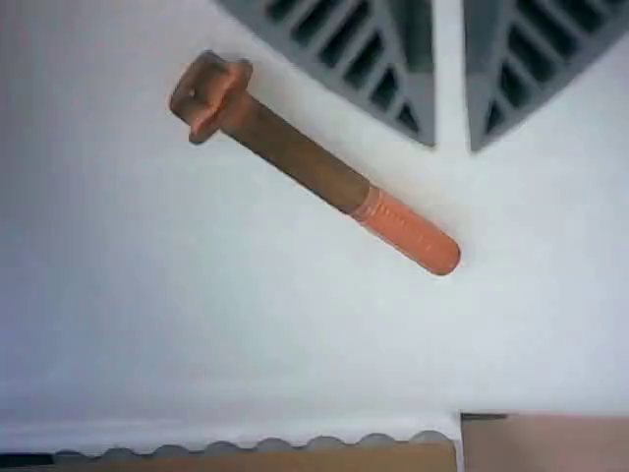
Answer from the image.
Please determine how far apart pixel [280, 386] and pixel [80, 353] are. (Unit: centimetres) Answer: approx 8.5 centimetres
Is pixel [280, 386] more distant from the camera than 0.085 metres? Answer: yes
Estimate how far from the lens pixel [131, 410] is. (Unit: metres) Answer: It's about 0.184 metres away.
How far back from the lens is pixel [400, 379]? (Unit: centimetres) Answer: It's about 18.5 centimetres away.
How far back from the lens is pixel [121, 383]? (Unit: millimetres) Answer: Pixel [121, 383] sits about 186 millimetres away.
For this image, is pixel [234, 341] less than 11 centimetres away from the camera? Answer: no
